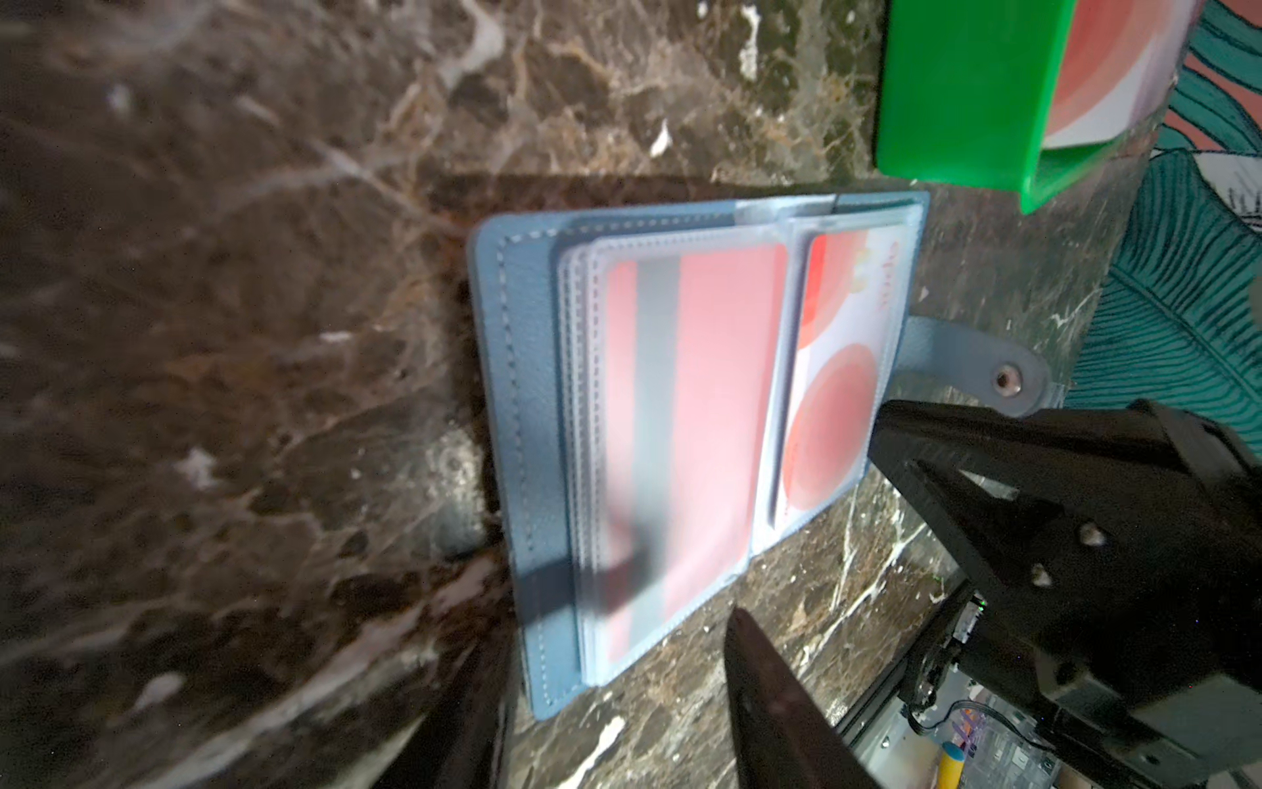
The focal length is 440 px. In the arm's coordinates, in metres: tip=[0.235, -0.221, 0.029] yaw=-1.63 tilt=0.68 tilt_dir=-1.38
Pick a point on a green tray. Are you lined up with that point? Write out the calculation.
Green tray: pixel (975, 56)
Going straight down, the gripper lands at: (607, 620)
Gap right in the picture ≈ 0.089 m
Gap up in the picture ≈ 0.113 m
Picture right, in the arm's axes = (cos(yaw), sin(yaw)) = (cos(-1.63), sin(-1.63)) = (-0.059, -0.998)
Picture up, in the arm's axes = (-sin(yaw), cos(yaw)) = (0.998, -0.059)
Move = gap right × picture right + gap up × picture up = 0.089 × (-0.059, -0.998) + 0.113 × (0.998, -0.059) = (0.108, -0.095) m
Target = tip + move = (0.235, -0.221) + (0.108, -0.095) = (0.343, -0.316) m
Distance to move = √(0.108² + (-0.095)²) = 0.144 m
Lined up (within 0.02 m)? 0.144 ≥ 0.02, so no
